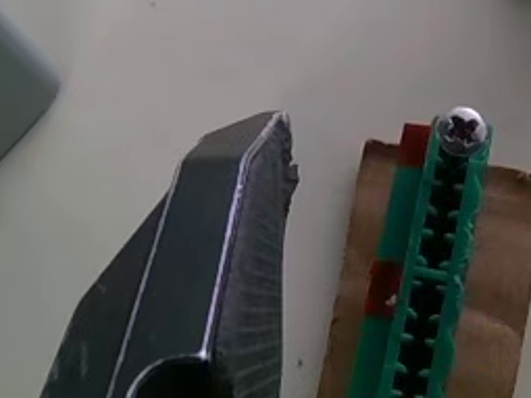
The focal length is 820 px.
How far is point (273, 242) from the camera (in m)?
0.088
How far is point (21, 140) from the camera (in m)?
0.133
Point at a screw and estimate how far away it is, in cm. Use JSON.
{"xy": [465, 130], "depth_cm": 10.9}
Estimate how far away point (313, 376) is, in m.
0.116
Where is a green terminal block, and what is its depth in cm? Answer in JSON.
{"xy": [423, 259], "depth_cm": 10.7}
